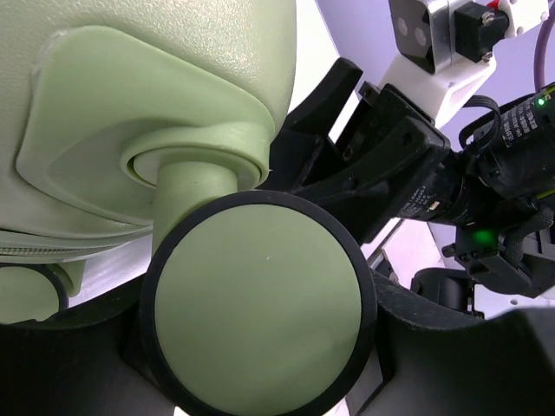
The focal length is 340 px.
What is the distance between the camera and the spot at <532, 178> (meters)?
0.195
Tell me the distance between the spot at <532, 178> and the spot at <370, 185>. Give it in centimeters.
10.5
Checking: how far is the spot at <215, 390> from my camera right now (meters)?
0.075
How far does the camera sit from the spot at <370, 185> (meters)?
0.170
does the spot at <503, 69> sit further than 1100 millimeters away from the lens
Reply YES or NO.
NO
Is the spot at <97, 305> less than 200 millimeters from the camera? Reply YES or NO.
YES
